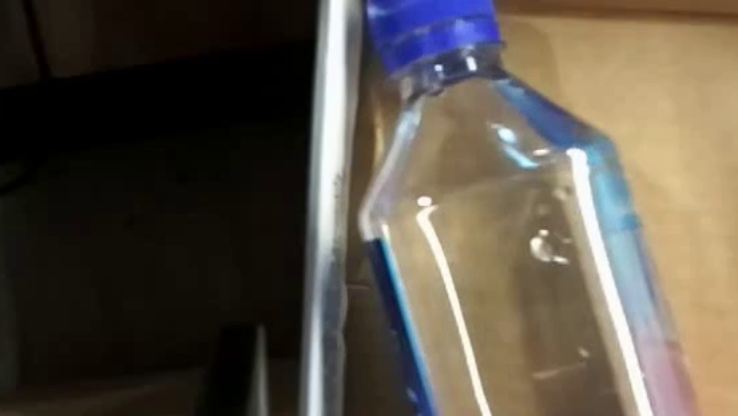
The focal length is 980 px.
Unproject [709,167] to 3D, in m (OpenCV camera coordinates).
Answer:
(0.093, -0.011, 0.271)

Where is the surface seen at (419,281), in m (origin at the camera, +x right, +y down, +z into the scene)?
(0.012, 0.018, 0.239)

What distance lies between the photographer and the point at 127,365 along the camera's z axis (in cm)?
106.5

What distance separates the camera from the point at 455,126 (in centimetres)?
24.0

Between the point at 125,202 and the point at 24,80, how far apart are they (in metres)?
0.174

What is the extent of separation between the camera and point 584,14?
10.73 inches

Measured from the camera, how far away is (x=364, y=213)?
0.249 metres

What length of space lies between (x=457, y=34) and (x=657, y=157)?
0.234 feet

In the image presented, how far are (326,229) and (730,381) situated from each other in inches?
4.63

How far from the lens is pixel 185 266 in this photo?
107.4 cm

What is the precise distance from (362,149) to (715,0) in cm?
10.0

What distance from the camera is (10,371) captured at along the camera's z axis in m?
1.071

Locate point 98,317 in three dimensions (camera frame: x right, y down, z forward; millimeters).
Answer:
(-299, 122, 1072)

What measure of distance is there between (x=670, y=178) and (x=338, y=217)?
0.304ft

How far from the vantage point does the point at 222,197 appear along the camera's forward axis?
1.082 metres

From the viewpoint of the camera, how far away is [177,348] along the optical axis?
1.065 m

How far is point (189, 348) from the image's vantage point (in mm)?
1064

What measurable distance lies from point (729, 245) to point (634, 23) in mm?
66
